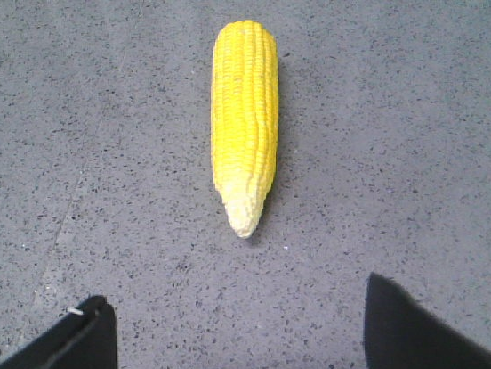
### Is the closest approach of the TCP's axis to the corn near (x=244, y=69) within 0.04 m? Answer yes or no.
No

### How far forward of the tool tip is the corn, along the tool axis (metres)?
I'd say 0.227 m.

